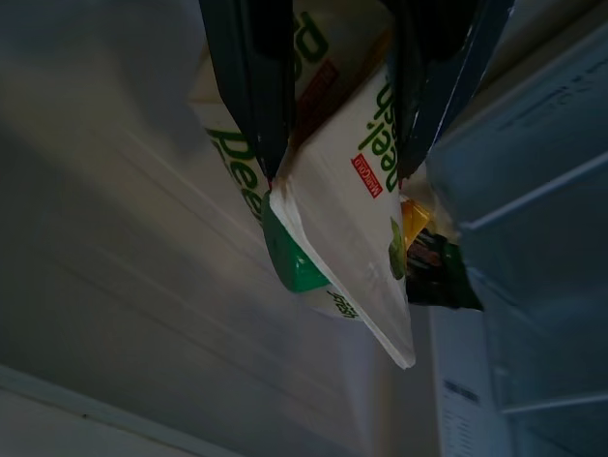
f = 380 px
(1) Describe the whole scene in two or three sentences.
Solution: Dark gripper jaws reach in from the top of a dimly lit view and meet a white package with green lettering and a small red label. Other packaging in green, orange and dark colours is bunched around it. The background is a pale, blurry surface, with bluish panels on the right.
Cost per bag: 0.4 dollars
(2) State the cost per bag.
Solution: 0.4 dollars
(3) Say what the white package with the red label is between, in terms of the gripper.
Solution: The white package is between the two dark jaws of the gripper.
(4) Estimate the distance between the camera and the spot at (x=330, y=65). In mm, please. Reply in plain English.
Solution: 89 mm or so.
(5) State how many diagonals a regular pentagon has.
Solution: A regular pentagon has five diagonals.
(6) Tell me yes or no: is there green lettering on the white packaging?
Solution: Yes, there is.
